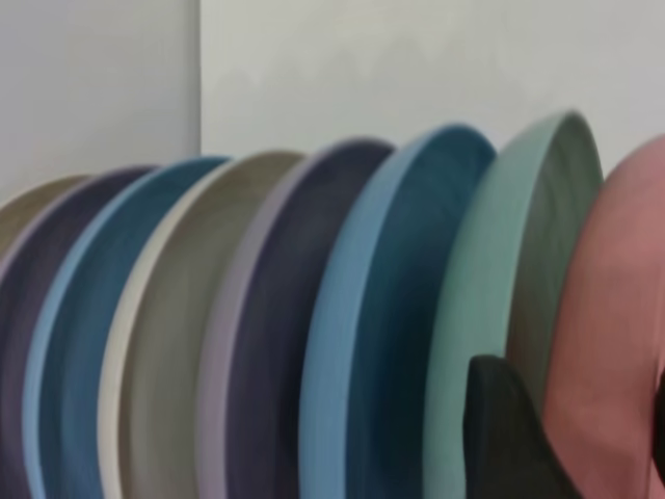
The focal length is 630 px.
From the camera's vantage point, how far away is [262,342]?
19.5 centimetres

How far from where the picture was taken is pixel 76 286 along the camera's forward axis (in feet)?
0.725

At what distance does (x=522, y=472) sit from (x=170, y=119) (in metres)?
0.366

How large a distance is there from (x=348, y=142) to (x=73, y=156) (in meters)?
0.187

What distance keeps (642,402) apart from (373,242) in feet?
0.271

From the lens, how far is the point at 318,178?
9.17 inches

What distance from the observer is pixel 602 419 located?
130mm

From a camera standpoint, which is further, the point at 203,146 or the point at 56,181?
the point at 203,146

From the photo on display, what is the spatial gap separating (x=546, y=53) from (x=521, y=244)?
0.207m

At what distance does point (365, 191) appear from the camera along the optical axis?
201 millimetres

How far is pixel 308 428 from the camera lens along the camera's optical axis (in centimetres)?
16.9

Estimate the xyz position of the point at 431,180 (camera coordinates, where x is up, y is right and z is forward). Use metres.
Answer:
(0.029, 0.035, 0.240)

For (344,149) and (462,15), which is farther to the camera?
(462,15)

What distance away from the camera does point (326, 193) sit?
0.237m

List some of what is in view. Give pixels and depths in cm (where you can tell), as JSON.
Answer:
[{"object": "pink plate", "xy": [622, 342]}, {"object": "mint-green plate", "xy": [489, 311], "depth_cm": 15.6}]

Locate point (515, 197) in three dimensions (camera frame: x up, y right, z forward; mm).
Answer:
(16, 48, 173)

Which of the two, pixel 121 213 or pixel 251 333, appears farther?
pixel 121 213

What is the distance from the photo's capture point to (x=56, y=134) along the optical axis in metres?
0.348
